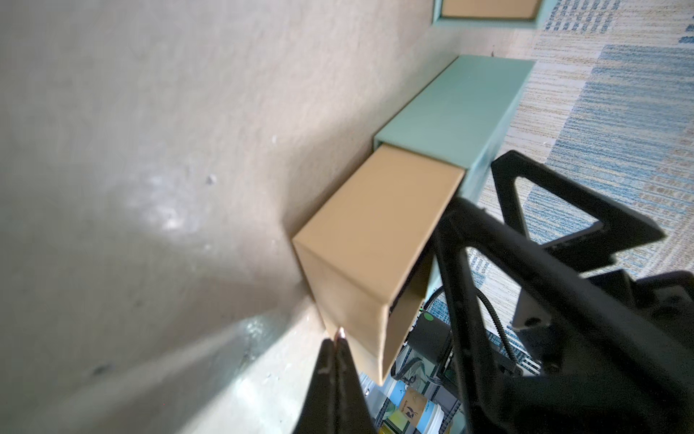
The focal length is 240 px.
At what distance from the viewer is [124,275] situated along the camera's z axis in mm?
42

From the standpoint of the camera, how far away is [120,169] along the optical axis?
3.6cm

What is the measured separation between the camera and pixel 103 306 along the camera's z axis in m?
0.041

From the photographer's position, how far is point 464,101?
10.4cm

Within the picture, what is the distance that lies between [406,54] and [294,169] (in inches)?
2.36

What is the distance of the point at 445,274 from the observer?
89 mm

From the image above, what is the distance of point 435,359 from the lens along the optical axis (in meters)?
0.358

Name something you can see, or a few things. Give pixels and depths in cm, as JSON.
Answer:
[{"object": "tan drawer", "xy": [376, 233], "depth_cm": 6.9}]

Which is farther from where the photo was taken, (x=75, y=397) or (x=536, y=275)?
(x=536, y=275)

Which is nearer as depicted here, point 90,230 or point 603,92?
point 90,230

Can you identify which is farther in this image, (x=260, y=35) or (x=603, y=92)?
(x=603, y=92)

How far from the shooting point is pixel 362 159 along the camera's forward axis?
0.091m

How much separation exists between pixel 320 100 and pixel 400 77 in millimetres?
44

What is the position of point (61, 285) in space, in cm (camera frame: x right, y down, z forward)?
(-4.0, 1.0, 3.6)

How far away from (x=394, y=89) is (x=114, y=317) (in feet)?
0.318

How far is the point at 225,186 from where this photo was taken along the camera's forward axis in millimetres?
50

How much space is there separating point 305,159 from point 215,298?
4.0cm

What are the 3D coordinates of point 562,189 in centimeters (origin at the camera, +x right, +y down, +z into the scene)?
(13.0, -1.1, 13.8)
